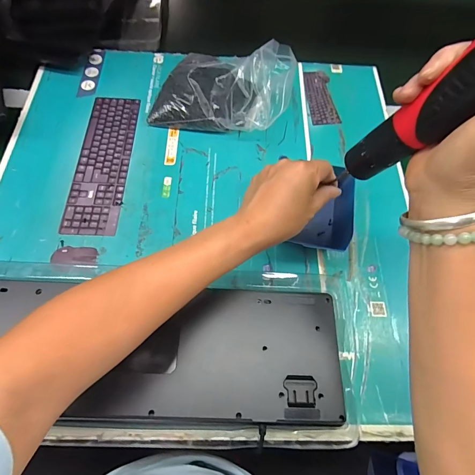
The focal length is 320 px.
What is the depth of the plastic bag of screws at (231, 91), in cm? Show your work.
Edges: (159, 90), (293, 85)
Physical size ≈ 20.3 cm
Size in the image = sqrt((293 - 159)^2 + (90 - 85)^2) = 134 px
Distance from the camera = focal length * physical size / size in the image = 320 * 20.3 / 134 = 48.5 cm
